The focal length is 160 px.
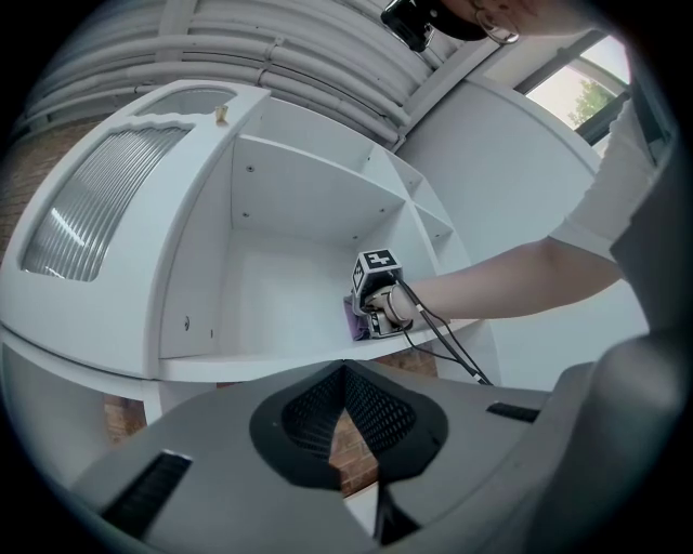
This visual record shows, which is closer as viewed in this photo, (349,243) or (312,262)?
(312,262)

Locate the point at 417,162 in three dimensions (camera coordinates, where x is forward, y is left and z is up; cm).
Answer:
(102.6, -53.3, 85.8)

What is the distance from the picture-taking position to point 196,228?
0.476ft

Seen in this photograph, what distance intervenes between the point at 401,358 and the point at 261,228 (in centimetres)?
66.0

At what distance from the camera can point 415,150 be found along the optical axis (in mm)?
1041

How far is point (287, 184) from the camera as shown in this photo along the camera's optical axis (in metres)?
0.293

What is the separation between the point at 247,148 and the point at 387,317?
0.387 metres

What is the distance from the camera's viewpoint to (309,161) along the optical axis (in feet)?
0.844

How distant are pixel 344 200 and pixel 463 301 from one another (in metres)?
0.316

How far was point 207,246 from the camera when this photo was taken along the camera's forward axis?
197 millimetres

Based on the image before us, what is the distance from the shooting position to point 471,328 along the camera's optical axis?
1.537 feet

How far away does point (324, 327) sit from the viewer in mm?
405

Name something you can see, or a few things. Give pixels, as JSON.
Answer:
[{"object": "cloth", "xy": [354, 316]}]

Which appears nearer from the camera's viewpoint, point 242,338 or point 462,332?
point 242,338

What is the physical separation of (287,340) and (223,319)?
0.479 feet

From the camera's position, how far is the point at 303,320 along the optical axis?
1.261 feet

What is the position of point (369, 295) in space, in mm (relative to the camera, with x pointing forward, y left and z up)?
(319, -46, -38)
